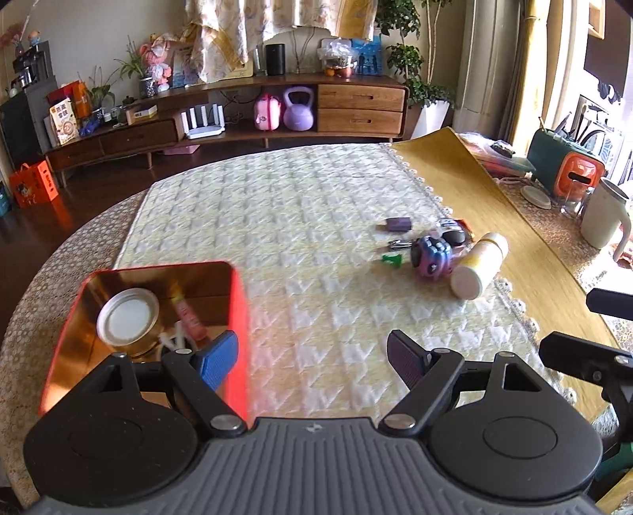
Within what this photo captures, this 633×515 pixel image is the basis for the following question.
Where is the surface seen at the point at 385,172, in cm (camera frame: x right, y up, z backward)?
(14.0, 17.9, -54.7)

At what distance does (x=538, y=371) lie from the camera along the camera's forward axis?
24.2 cm

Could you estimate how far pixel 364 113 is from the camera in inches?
59.33

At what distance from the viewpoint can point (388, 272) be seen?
355 millimetres

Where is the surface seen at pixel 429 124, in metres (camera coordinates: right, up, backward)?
(0.700, 0.837, -1.545)

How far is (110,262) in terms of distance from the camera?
0.375 m

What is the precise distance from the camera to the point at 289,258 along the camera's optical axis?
0.372 metres

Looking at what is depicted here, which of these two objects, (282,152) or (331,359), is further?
(282,152)

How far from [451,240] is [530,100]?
1515 millimetres

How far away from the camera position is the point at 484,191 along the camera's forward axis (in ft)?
1.698

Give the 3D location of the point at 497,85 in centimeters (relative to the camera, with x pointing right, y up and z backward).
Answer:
(108.3, 105.2, -125.5)

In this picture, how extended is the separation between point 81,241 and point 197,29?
1.559m

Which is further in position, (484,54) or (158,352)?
(484,54)

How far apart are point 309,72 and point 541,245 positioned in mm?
1751

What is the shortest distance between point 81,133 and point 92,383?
7.441ft

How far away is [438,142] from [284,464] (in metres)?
0.719

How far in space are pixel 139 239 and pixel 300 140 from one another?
4.821ft

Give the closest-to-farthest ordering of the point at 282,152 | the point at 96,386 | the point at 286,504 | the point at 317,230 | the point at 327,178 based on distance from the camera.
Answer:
1. the point at 286,504
2. the point at 96,386
3. the point at 317,230
4. the point at 327,178
5. the point at 282,152

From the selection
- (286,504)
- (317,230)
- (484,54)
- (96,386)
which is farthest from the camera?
(484,54)

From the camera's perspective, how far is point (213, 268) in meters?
0.280

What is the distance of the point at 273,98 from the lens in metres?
1.496

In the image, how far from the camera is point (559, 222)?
18.26 inches
